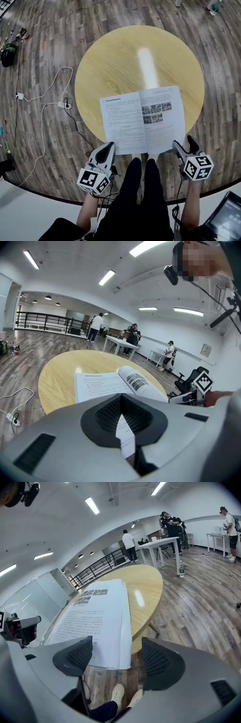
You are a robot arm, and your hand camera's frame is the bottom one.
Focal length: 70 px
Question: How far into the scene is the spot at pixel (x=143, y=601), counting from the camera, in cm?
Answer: About 15.7 centimetres.

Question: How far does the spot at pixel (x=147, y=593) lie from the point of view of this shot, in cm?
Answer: 17.2 centimetres, roughly.

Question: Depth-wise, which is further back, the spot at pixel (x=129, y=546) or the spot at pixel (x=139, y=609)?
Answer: The spot at pixel (x=129, y=546), by depth.

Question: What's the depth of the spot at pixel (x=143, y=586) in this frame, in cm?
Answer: Estimated at 20.4 centimetres.

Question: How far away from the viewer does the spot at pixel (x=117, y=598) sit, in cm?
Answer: I'd say 18.9 centimetres.

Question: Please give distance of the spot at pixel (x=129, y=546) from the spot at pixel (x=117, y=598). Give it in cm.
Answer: I'd say 389.2 centimetres.

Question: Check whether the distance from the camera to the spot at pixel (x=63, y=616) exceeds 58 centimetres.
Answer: no

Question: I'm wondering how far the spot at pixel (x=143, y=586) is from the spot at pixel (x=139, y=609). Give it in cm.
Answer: I get 8.9 centimetres.

